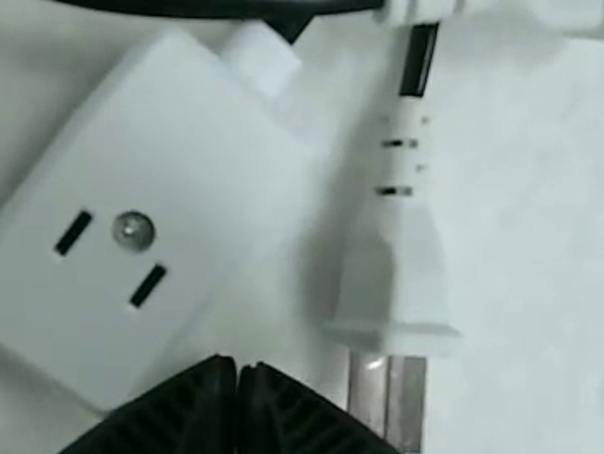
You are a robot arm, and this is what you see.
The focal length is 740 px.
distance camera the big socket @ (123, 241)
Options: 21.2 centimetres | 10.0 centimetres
10.0 centimetres

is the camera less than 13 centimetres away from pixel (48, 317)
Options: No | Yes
Yes

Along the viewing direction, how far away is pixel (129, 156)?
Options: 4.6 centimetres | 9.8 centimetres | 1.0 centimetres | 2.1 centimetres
9.8 centimetres

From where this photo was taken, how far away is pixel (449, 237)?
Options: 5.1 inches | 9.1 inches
5.1 inches

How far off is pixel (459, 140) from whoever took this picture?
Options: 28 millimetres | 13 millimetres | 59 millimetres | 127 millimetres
127 millimetres

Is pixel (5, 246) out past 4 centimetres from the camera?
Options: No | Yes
Yes

